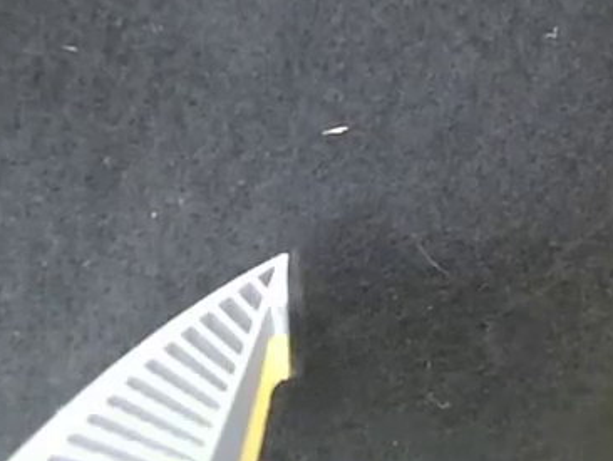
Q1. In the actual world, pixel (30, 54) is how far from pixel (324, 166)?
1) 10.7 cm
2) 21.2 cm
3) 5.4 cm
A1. 3)

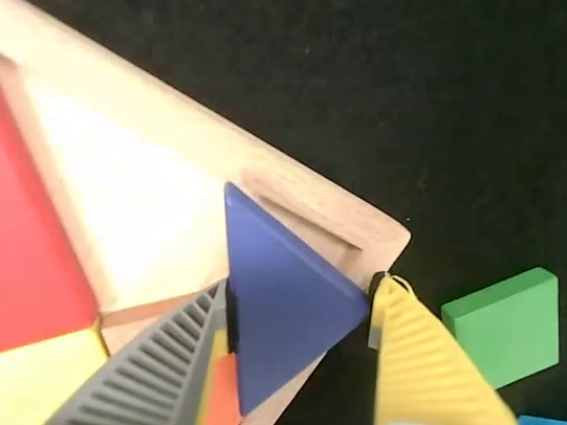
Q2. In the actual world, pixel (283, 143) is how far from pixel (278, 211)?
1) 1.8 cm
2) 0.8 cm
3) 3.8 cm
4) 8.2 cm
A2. 1)

